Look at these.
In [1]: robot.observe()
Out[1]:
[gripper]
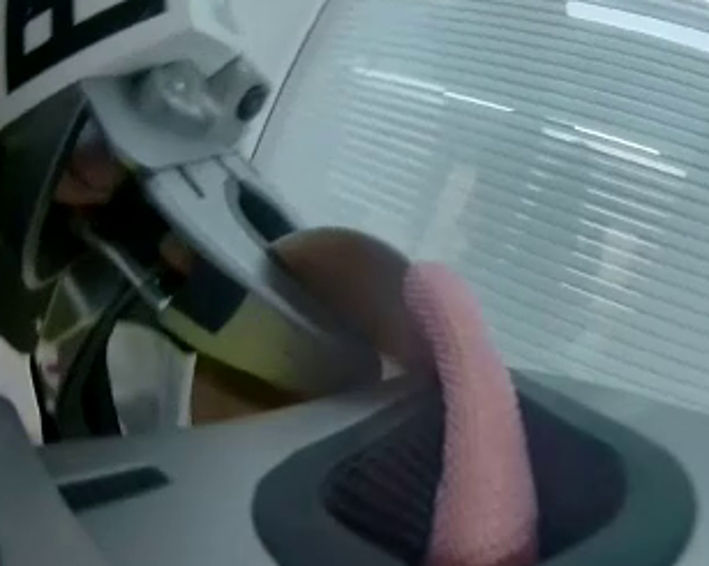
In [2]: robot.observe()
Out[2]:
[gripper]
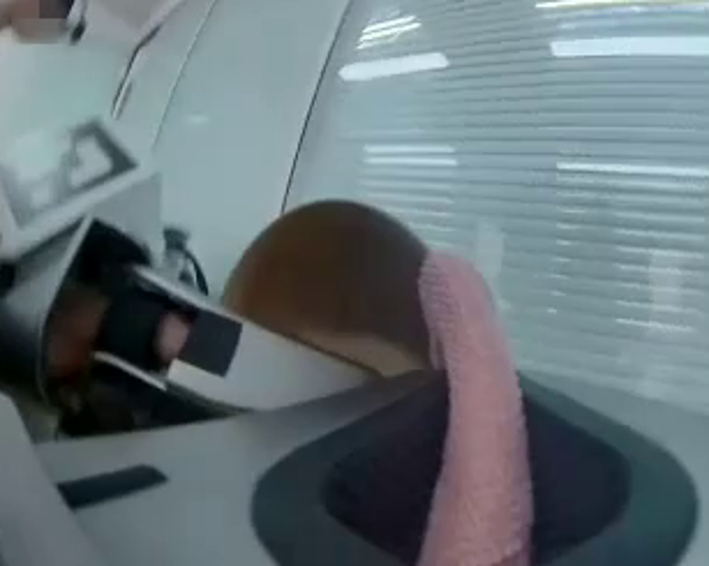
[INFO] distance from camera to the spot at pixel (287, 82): 784 millimeters.
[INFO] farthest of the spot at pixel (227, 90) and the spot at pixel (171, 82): The spot at pixel (171, 82).
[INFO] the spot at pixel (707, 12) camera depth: 199 millimeters.
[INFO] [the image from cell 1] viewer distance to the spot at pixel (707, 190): 254 millimeters.
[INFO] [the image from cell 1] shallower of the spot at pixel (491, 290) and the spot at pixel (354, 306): The spot at pixel (354, 306).
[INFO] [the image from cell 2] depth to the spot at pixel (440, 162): 478 millimeters.
